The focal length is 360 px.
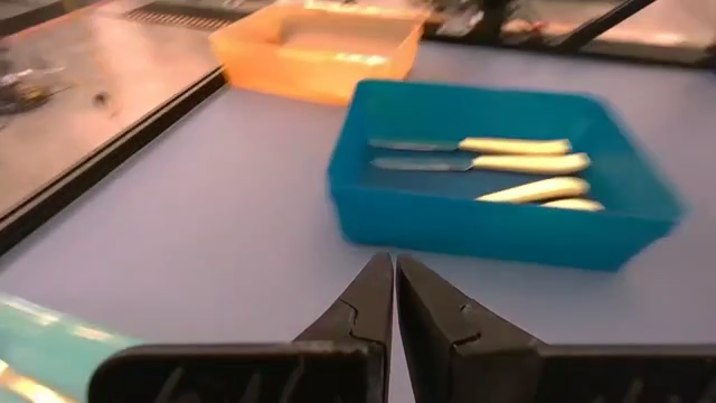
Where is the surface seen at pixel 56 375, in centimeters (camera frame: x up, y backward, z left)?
(-10.7, -22.6, 19.2)

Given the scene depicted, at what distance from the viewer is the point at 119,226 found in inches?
12.55

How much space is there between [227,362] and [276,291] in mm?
249

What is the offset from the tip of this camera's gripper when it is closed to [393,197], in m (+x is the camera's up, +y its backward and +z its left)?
(0.024, -0.150, -0.013)

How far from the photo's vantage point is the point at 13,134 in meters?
1.98

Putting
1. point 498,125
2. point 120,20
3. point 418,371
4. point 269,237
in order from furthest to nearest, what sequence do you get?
point 120,20, point 498,125, point 269,237, point 418,371

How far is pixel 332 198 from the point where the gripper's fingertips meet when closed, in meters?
0.17

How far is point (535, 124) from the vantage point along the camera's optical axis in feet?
1.25

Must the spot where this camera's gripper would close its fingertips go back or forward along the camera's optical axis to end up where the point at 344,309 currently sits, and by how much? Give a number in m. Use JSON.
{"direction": "back", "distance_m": 0.040}

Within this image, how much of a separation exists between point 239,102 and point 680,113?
590mm

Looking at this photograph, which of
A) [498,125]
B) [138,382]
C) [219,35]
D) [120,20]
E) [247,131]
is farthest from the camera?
[120,20]

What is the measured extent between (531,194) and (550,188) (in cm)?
2.0

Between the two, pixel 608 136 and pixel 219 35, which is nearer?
pixel 608 136

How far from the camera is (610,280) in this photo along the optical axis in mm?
283

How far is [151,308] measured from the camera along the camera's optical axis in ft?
0.86

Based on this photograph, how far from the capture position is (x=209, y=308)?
262 millimetres

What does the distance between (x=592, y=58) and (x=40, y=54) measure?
3.66 m

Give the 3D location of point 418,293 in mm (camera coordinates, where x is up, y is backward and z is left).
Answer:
(-19, -78, -12)

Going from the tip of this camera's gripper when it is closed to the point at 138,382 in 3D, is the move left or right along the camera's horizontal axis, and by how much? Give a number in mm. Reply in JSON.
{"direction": "left", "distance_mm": 32}

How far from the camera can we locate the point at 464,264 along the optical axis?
0.962ft

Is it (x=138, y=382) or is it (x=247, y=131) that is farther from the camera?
(x=247, y=131)

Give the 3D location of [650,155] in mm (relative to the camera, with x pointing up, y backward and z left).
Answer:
(57, -409, -330)

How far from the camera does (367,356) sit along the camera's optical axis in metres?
0.04

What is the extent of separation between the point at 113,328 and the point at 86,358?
0.02 m

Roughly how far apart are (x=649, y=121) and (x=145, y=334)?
0.60 m

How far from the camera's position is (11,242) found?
0.30 m

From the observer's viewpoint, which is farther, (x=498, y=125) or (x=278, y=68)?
(x=278, y=68)
